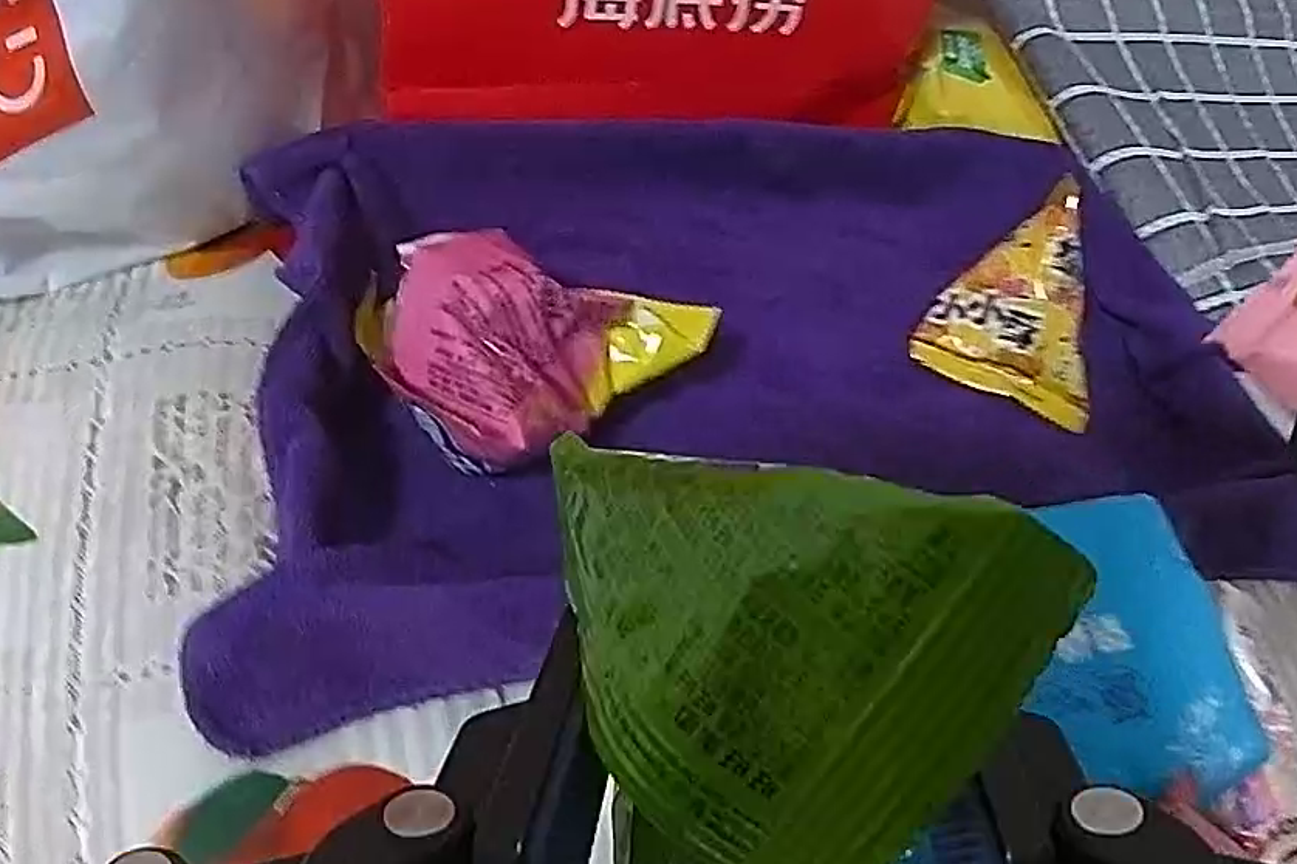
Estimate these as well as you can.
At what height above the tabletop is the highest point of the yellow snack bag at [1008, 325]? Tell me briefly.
Its top is 6.2 centimetres up.
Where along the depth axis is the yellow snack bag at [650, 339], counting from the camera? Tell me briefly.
Approximately 28.3 centimetres.
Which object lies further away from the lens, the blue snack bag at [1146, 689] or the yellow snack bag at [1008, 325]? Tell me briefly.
I'd go with the yellow snack bag.
